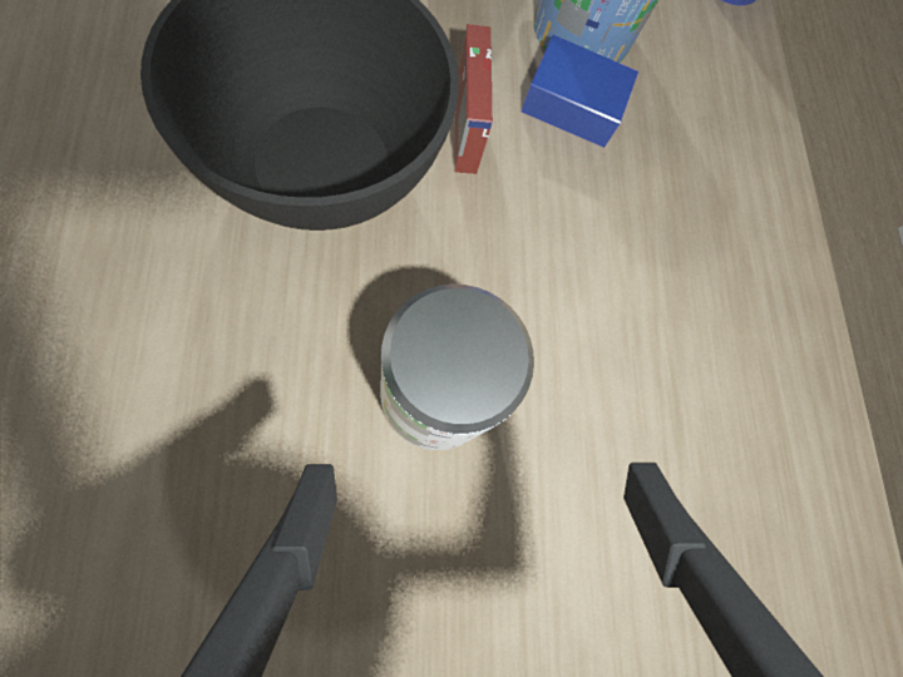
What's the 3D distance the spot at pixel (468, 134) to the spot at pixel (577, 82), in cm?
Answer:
11.3
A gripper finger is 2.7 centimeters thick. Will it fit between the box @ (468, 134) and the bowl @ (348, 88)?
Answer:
no
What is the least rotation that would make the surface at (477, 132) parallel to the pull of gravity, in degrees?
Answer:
0
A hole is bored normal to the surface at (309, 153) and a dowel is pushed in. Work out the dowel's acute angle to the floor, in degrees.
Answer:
90
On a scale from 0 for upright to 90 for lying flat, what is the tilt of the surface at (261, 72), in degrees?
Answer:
28
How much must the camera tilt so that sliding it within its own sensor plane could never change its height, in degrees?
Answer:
18
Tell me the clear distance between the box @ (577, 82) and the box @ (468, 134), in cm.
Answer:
3.7
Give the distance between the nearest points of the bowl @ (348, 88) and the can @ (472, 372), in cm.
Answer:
6.5
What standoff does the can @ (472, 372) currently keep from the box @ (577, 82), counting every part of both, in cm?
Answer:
20.6
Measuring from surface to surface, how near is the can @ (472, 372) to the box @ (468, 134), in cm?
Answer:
13.7
